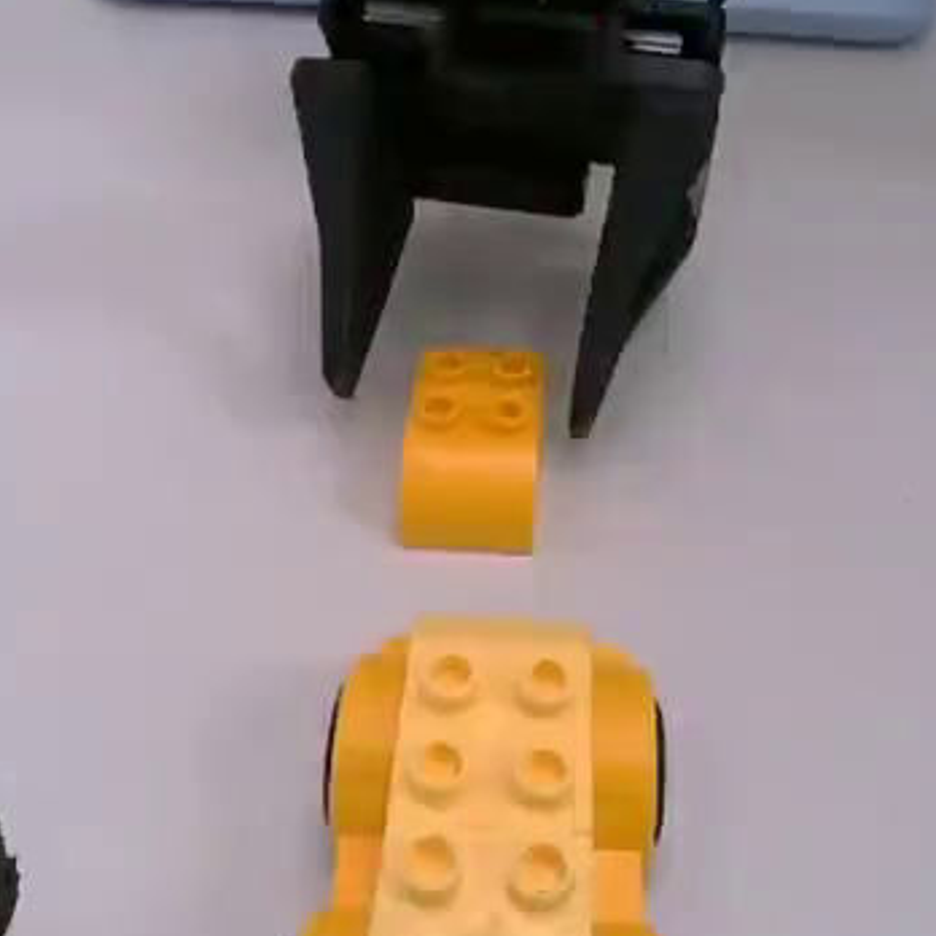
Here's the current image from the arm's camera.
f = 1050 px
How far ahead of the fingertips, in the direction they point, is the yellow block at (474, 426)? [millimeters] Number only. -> 153
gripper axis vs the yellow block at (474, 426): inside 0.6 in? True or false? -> False
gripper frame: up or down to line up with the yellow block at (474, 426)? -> down
